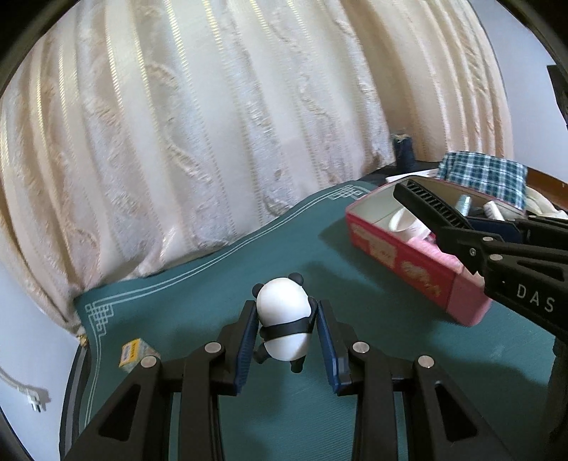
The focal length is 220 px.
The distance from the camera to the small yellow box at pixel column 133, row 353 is 228 millimetres.
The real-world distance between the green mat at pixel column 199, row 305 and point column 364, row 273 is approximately 277 millimetres.
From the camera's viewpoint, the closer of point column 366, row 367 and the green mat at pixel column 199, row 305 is point column 366, row 367.
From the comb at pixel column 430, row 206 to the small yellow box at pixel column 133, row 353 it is 383 millimetres.
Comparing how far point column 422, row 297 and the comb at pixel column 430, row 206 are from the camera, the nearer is the comb at pixel column 430, row 206.
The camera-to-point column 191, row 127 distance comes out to 306 millimetres.
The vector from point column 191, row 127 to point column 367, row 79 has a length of 437 millimetres.
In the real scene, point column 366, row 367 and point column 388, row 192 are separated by 352 millimetres, point to point.
